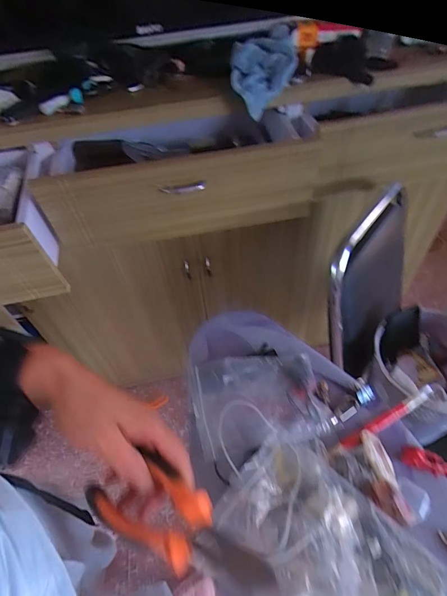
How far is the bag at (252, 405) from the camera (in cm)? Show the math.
Opposite edges: (193, 412), (331, 412)
Actual size across the line of sight ≈ 19.0 cm
Size in the image = 331 - 193 = 138 px
Focal length ≈ 330 px
Distance from the camera = focal length × actual size / size in the image = 330 × 19.0 / 138 = 45.4 cm
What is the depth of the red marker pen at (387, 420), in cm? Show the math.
Opposite edges: (341, 447), (433, 388)
Actual size across the line of sight ≈ 14.9 cm
Size in the image = √((433 - 341)² + (447 - 388)²) = 109 px
Distance from the camera = focal length × actual size / size in the image = 330 × 14.9 / 109 = 45.1 cm
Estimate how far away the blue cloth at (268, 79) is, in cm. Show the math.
Opposite edges: (258, 37), (257, 121)
Actual size across the line of sight ≈ 15.7 cm
Size in the image = √((258 - 257)² + (121 - 37)²) = 84 px
Distance from the camera = focal length × actual size / size in the image = 330 × 15.7 / 84 = 61.7 cm
